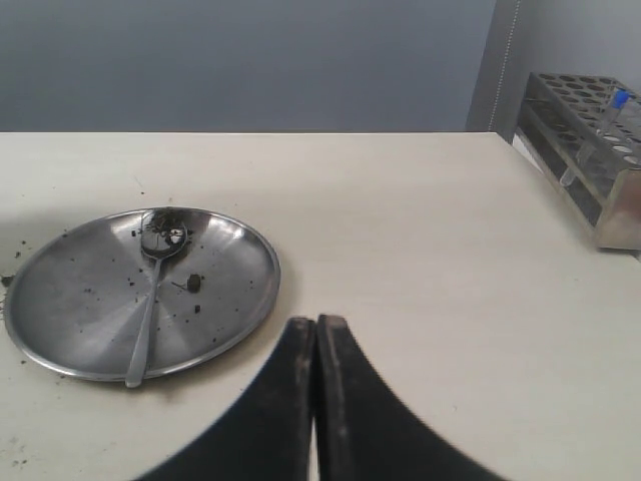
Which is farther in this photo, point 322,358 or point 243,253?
point 243,253

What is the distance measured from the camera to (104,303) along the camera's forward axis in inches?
15.16

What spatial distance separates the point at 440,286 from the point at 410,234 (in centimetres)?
7.7

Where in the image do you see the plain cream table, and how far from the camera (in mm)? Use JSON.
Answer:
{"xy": [421, 230], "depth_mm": 495}

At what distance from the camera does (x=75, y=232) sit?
0.428 meters

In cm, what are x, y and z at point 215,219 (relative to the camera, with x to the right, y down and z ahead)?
(-9.7, 0.0, 46.2)

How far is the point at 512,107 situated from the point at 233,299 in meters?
0.721

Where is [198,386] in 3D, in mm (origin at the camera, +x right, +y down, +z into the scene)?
(-80, 110, 330)

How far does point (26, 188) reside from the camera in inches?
20.76

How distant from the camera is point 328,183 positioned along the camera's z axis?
1.857 ft

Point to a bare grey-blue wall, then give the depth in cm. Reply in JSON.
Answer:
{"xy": [251, 60], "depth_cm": 83.5}

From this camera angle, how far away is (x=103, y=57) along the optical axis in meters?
0.798

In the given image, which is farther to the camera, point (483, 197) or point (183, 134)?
point (183, 134)

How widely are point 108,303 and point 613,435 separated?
0.363 meters

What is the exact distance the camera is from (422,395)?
331 millimetres

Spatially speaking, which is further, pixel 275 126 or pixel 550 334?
pixel 275 126

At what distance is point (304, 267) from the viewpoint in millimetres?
438

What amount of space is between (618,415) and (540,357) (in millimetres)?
58

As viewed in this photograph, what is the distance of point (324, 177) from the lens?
0.579 metres
